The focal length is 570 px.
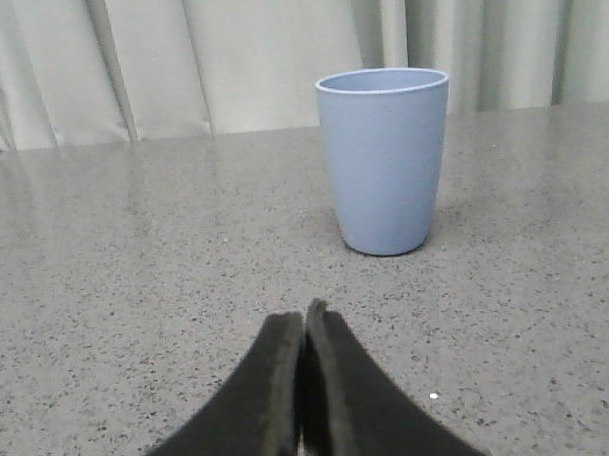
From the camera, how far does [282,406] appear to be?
0.268 feet

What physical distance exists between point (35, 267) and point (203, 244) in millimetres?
111

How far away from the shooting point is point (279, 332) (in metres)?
0.108

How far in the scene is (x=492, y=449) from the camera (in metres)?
0.211

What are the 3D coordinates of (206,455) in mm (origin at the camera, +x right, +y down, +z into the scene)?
(-12, 27, 68)

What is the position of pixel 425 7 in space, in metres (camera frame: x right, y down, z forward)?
(0.141, -0.256, 0.661)

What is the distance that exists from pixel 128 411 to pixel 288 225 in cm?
19.8

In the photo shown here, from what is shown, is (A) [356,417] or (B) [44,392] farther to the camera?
(B) [44,392]

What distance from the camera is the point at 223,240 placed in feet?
1.308

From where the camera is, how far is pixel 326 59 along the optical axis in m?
0.657

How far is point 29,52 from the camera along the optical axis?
0.631 meters

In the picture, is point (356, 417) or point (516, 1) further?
point (516, 1)

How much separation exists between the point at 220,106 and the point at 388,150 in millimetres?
404

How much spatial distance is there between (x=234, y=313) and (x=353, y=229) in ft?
0.313

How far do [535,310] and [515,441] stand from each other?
94mm

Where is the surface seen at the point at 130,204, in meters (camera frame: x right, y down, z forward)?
(-0.147, -0.020, 0.481)

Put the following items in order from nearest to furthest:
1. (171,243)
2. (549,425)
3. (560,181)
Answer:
(549,425) < (171,243) < (560,181)

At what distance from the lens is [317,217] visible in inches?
16.78

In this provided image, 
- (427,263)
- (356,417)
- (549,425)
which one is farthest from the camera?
(427,263)

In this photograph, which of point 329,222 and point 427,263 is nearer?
point 427,263

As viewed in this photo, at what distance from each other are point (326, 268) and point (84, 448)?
0.557ft

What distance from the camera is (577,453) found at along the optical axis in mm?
207

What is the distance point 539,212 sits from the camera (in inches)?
15.80
